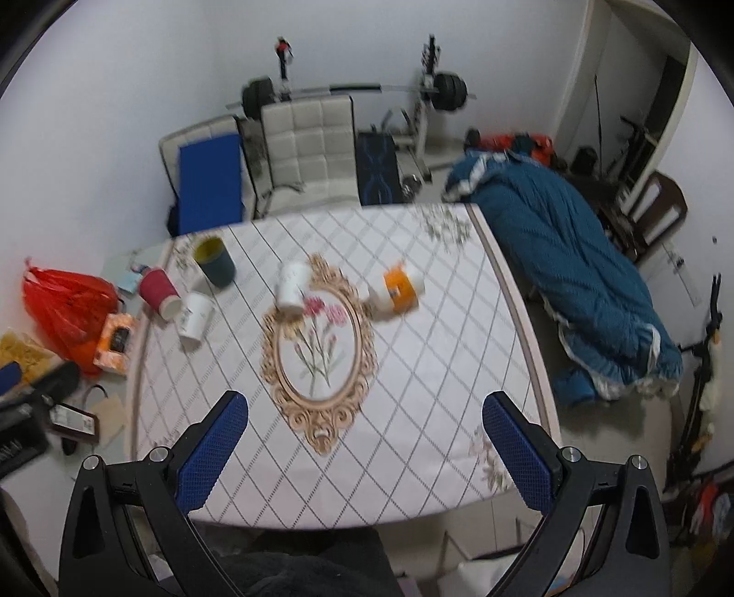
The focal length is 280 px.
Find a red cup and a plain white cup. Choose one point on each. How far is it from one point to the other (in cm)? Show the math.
Red cup: at (156, 289), depth: about 49.6 cm
Plain white cup: at (294, 280), depth: about 51.1 cm
Difference in the image plane: about 32.6 cm
Depth difference = 51.1 - 49.6 = 1.5 cm
Straight-line distance = sqrt(difference in the image plane^2 + depth difference^2) = sqrt(32.6^2 + 1.5^2) = 32.6 cm
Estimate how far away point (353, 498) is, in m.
0.377
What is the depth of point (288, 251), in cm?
62.0
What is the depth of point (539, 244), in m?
1.157
